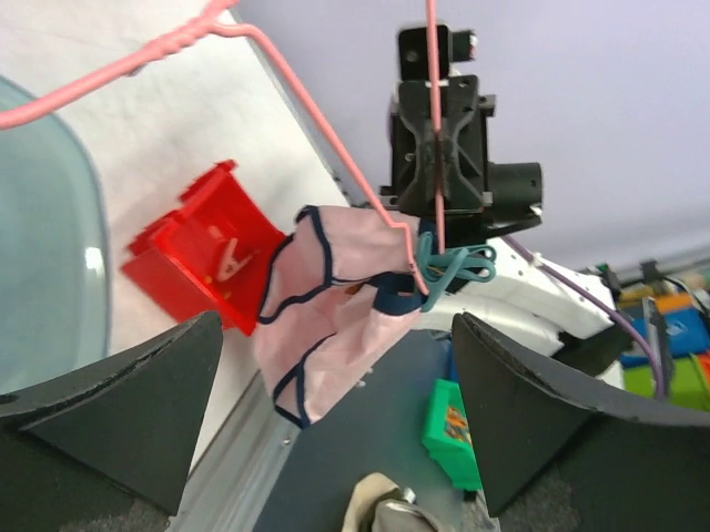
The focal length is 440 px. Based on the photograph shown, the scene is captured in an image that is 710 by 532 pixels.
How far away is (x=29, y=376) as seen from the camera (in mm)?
312

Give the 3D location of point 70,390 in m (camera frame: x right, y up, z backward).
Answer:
(-0.053, -0.022, -0.080)

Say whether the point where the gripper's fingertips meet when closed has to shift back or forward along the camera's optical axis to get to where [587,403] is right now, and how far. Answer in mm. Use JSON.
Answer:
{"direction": "back", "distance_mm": 77}

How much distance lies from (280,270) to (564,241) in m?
0.562

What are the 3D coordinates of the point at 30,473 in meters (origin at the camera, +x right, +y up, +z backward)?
(-0.046, -0.029, -0.062)

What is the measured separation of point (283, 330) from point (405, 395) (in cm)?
40.4

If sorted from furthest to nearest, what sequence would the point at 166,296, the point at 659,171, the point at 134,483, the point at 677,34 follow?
the point at 659,171
the point at 677,34
the point at 166,296
the point at 134,483

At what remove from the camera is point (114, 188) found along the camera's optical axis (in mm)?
412

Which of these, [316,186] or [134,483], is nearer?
[134,483]

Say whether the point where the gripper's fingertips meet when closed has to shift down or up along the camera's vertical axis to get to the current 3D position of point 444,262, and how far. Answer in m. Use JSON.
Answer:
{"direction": "up", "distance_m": 0.023}

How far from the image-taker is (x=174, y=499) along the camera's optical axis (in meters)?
0.111

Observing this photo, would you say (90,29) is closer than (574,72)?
Yes

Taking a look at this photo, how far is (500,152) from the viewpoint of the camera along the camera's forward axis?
2.338ft

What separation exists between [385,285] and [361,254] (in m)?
0.030

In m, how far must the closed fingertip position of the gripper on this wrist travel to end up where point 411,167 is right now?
0.187

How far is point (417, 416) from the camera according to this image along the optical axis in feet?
2.470

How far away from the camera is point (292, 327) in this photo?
1.288 feet

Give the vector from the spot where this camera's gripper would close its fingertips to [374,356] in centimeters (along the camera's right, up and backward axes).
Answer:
(2.1, -4.8, -18.3)

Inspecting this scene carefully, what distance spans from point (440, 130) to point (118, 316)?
308 mm

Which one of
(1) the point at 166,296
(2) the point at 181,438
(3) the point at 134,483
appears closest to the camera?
(3) the point at 134,483

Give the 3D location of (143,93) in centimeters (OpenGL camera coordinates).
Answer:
(-22.8, 19.4, -47.2)

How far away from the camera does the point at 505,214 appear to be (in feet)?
1.241

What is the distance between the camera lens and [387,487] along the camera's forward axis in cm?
58.6

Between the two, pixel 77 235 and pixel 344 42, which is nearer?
pixel 77 235

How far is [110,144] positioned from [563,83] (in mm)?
604

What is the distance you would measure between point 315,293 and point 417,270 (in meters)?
0.107

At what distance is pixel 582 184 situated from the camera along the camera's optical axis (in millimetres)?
704
